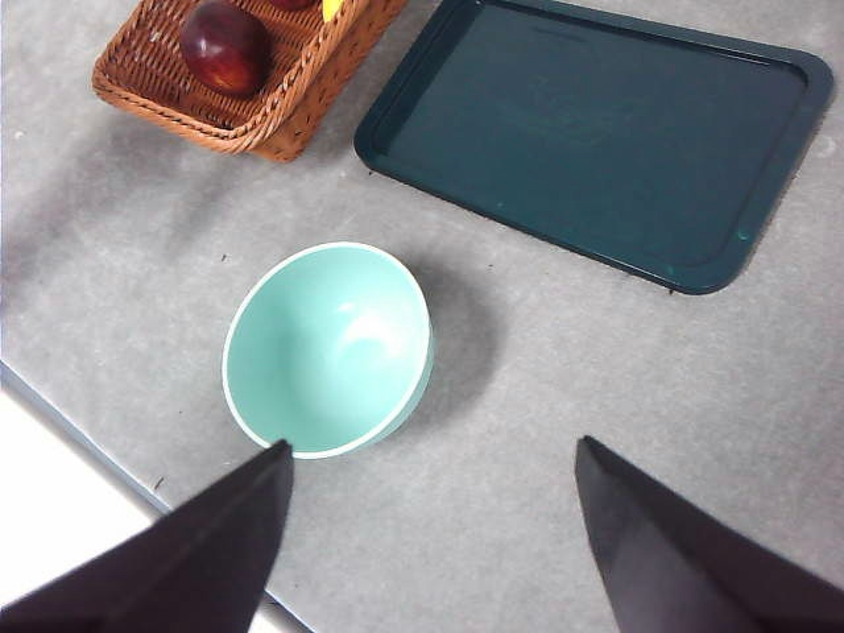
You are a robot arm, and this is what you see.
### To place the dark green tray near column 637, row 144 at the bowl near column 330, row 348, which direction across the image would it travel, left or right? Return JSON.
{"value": "left"}

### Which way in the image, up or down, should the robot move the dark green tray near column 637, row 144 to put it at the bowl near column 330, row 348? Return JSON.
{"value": "down"}

